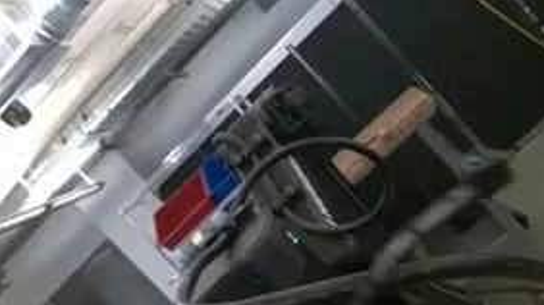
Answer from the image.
pixel column 367, row 58 camera range: 4.60 m
pixel column 463, row 116 → pixel column 188, row 35 length: 2.17 m
spatial distance pixel column 352, row 72 to pixel column 130, row 122: 1.81 m
estimated 3D distance, pixel column 388, row 74 to pixel column 367, row 58: 0.19 m
camera-to-pixel column 24, row 101 distance: 4.42 m
pixel column 130, row 122 camera distance: 5.09 m
measured depth of pixel column 352, row 72: 4.62 m
